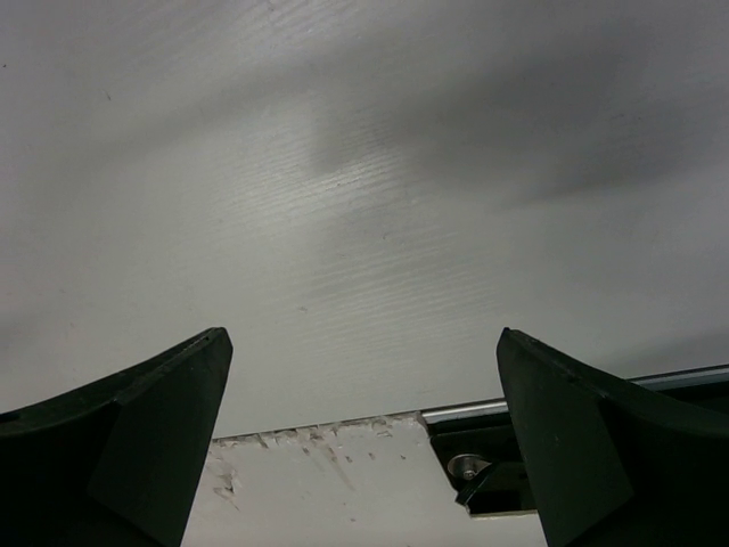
Taking the spot at pixel (441, 255) as the reference, the spot at pixel (276, 492) is farther away by 15.1 cm.
Ranking the spot at pixel (291, 393) and the spot at pixel (427, 91) by depth, the farther comes out as the spot at pixel (291, 393).
The nearer to the camera, of the spot at pixel (406, 166) and the spot at pixel (532, 475), is the spot at pixel (532, 475).
Relative to the camera, the spot at pixel (103, 399) sits at a depth of 8.5 cm.
distance from the spot at pixel (441, 255) to the spot at pixel (532, 475) is roughly 10.9 cm
A string stretched from the spot at pixel (406, 166) to the spot at pixel (103, 399) would measure 13.7 cm.
